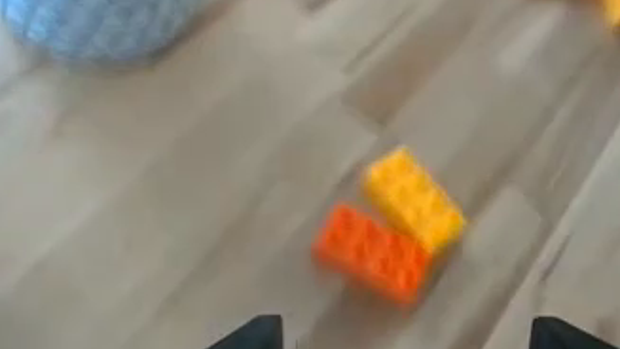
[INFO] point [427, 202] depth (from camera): 37cm
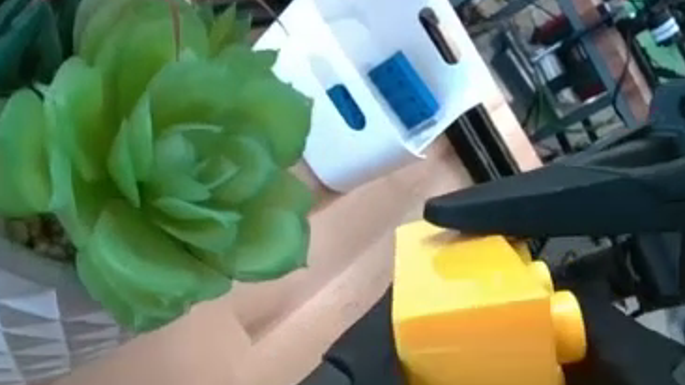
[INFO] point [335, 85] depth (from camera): 41cm
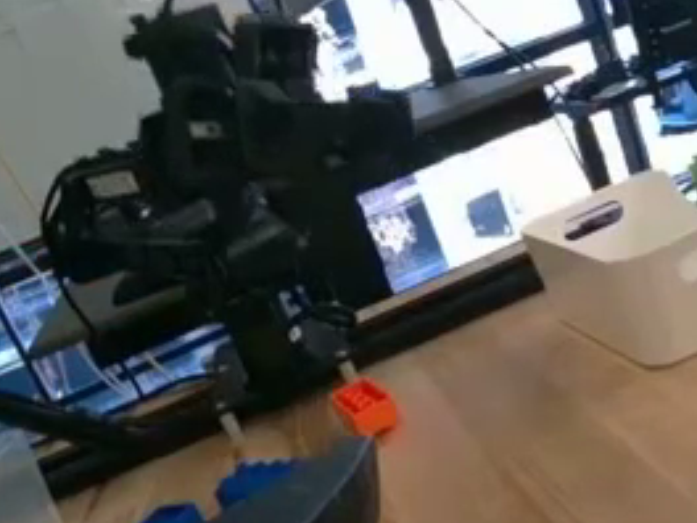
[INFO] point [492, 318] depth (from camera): 76cm
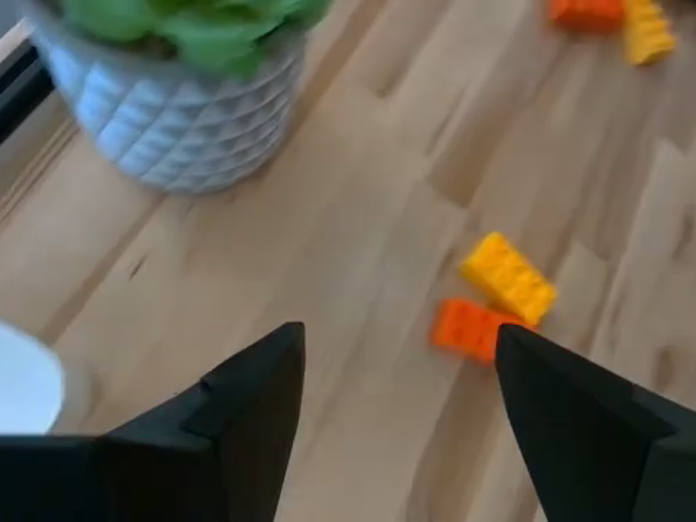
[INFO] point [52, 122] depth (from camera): 30cm
